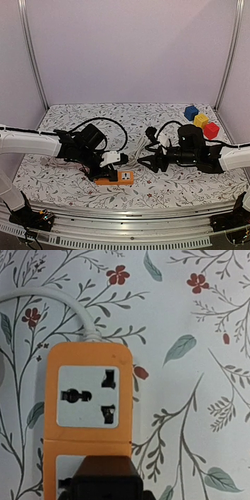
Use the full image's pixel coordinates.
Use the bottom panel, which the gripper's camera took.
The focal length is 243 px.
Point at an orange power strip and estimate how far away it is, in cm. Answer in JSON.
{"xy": [87, 353], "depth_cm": 13.4}
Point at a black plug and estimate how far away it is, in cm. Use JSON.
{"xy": [102, 491], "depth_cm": 7.8}
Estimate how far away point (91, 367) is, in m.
0.13
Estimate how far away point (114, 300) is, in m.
0.17
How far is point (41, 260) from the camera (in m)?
0.18
